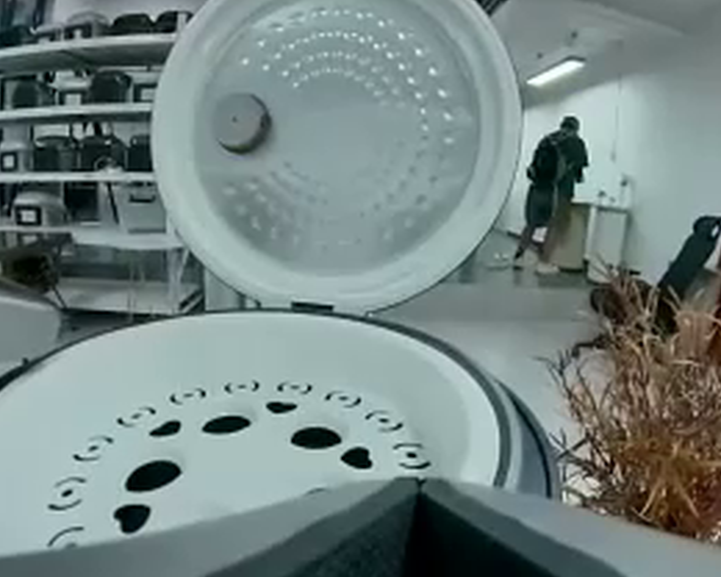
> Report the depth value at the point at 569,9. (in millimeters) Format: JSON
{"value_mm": 2799}
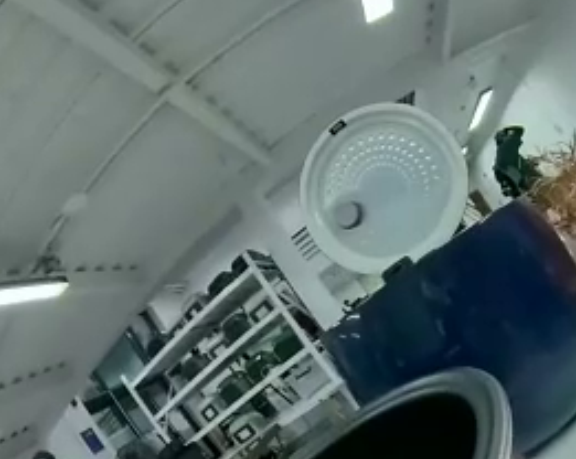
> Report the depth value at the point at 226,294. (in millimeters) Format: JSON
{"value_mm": 3119}
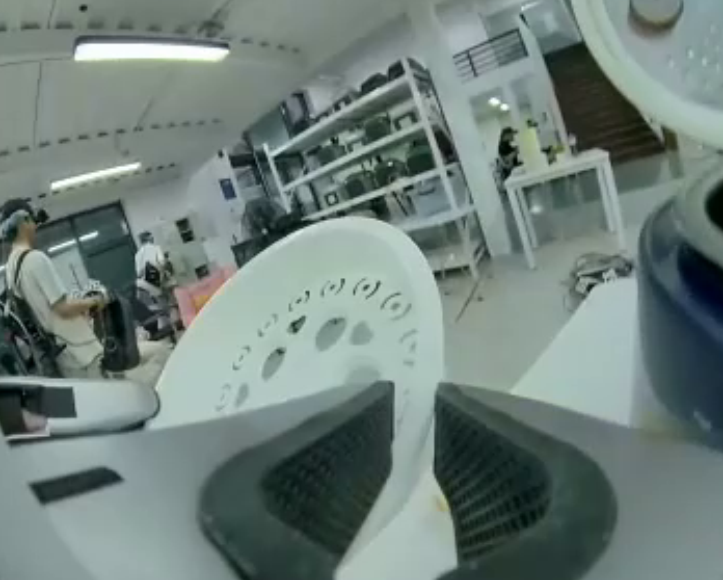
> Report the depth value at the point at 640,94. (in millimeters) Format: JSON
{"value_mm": 145}
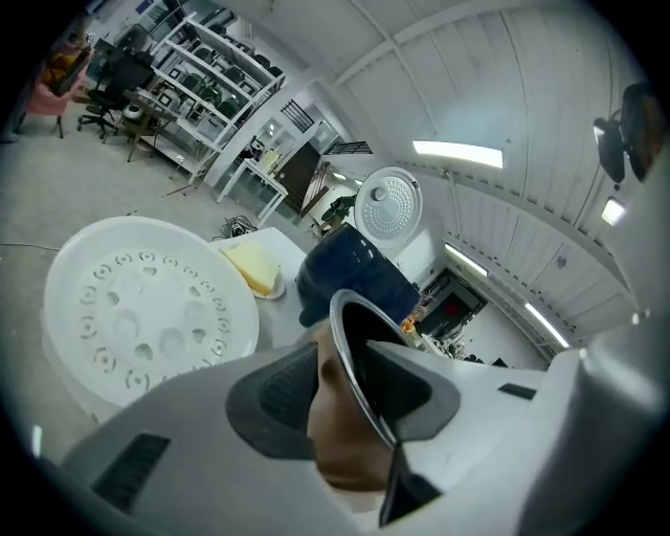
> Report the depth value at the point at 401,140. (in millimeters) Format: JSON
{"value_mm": 2294}
